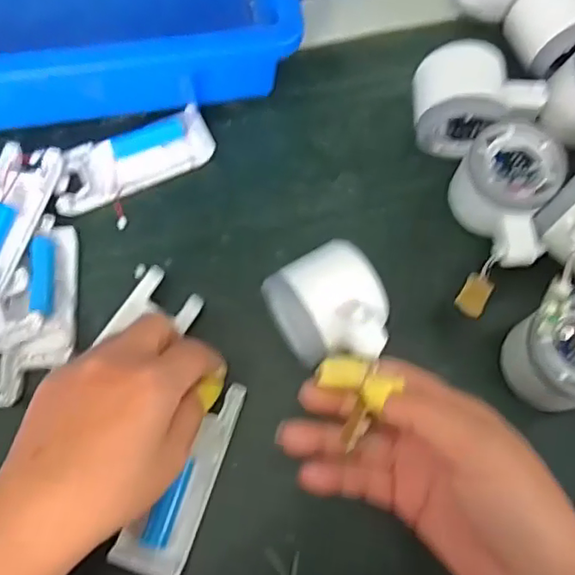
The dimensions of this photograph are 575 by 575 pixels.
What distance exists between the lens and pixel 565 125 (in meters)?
0.375

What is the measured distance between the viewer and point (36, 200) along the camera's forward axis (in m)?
0.364

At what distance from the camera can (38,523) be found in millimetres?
241

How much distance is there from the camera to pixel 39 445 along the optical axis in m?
0.257

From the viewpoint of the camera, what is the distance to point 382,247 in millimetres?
380

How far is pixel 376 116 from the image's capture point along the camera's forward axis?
408 millimetres

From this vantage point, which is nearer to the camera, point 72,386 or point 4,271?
point 72,386

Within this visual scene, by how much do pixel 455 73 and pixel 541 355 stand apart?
0.191m

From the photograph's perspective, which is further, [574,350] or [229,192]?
[229,192]

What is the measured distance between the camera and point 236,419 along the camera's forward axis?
34.2 centimetres

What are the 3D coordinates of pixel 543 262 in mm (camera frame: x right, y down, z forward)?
(160, -16, 351)

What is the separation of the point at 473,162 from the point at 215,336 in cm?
19.1

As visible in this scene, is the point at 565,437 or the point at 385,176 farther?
the point at 385,176

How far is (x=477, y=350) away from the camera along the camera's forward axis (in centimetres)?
35.8

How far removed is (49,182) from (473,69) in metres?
0.281

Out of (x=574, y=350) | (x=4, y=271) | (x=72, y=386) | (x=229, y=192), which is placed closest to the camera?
(x=72, y=386)

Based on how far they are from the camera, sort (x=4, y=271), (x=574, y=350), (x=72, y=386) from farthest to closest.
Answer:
(x=4, y=271) → (x=574, y=350) → (x=72, y=386)

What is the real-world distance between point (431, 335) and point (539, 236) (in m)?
0.090

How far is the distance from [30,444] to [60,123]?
0.779 feet

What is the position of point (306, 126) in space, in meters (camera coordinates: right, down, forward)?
(0.014, -0.114, 0.406)

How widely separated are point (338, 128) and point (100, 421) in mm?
256

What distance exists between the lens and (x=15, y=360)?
34.4 centimetres

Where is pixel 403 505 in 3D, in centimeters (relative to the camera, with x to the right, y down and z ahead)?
(6.1, 11.2, 29.5)
